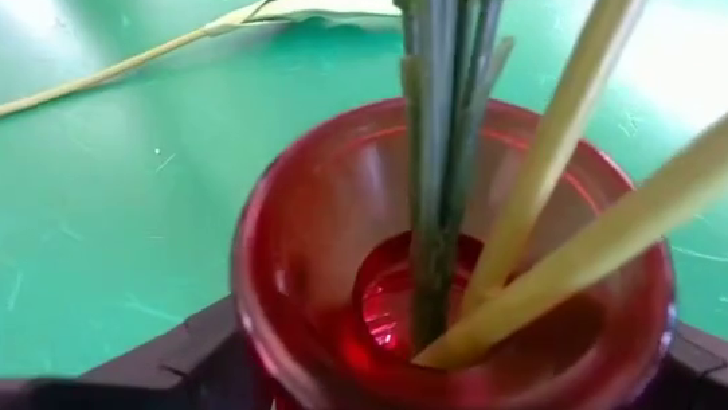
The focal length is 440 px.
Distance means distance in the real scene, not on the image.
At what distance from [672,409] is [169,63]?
26.5 centimetres

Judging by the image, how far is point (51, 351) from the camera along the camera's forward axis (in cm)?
15.3

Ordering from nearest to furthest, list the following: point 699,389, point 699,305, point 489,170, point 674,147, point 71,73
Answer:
point 699,389 → point 489,170 → point 699,305 → point 674,147 → point 71,73

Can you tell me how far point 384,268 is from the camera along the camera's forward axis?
109 mm

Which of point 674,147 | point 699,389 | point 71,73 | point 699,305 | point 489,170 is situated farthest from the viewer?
point 71,73

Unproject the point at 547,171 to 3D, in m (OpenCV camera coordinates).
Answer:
(0.029, -0.005, 0.067)

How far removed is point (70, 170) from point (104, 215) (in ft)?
0.121

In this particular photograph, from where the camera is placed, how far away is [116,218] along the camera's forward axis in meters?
0.185

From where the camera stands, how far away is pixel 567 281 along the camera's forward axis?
0.062m

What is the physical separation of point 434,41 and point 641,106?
189 millimetres

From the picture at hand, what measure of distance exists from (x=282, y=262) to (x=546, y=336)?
0.047 metres

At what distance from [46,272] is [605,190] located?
19.5 cm

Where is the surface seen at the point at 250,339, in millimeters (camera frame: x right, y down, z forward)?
(-17, 20, 66)

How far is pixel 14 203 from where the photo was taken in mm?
196

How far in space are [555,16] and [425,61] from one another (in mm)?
235

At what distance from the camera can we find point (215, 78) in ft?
0.777

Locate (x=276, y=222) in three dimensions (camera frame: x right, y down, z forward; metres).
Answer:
(-0.016, 0.003, 0.080)

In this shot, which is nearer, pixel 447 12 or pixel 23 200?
pixel 447 12

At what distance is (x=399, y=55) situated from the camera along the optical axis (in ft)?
0.781

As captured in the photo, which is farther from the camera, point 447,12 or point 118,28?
point 118,28

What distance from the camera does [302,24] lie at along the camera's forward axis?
0.863 ft

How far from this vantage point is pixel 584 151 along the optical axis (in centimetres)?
8.3

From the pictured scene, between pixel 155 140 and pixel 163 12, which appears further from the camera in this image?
pixel 163 12
